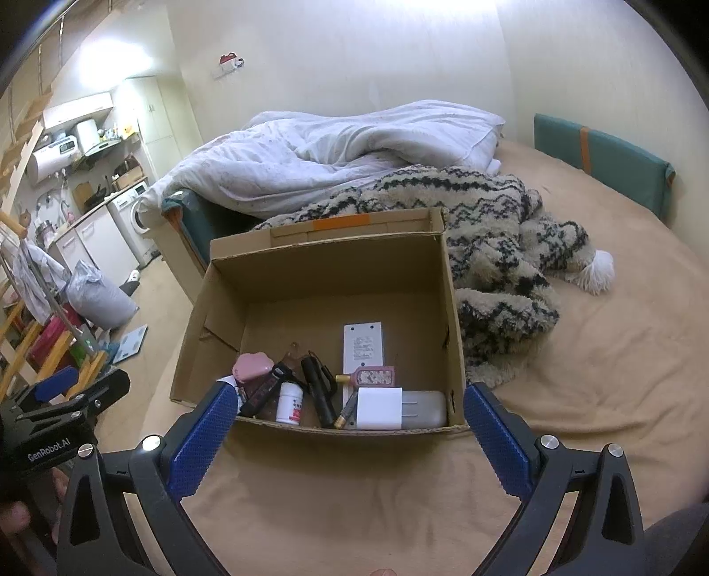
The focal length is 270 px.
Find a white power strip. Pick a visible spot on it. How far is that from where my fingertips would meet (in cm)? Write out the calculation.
Where the fingertips would meet: pixel (355, 382), depth ≈ 12.9 cm
White power strip: pixel (362, 348), depth ≈ 30.3 cm
Forward = object depth - fingertip depth = 30.3 - 12.9 = 17.4 cm
Right of the fingertips ≈ 0.9 cm
Down from the fingertips ≈ 0.9 cm
Straight-line distance = √(forward² + right² + down²) = √(17.4² + 0.9² + 0.9²) = 17.4 cm
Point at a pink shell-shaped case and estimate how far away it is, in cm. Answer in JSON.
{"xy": [251, 366], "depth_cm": 32.4}
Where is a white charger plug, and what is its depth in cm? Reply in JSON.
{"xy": [380, 409], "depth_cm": 23.9}
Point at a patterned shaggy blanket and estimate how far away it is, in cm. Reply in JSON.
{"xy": [500, 248], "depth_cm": 32.9}
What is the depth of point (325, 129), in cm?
103.1
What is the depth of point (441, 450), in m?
0.233
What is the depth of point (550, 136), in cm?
90.9
